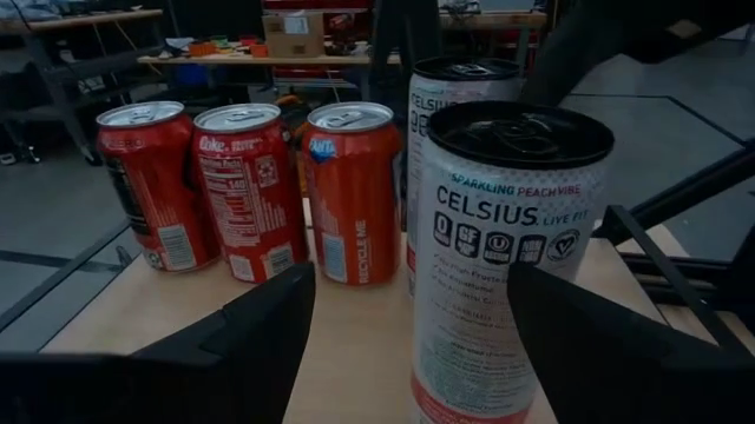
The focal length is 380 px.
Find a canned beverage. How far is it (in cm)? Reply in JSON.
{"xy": [145, 128], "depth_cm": 24.4}
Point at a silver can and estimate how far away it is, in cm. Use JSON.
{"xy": [452, 80], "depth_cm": 18.2}
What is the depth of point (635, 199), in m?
2.344
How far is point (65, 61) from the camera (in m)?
2.872
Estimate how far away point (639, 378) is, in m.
0.061
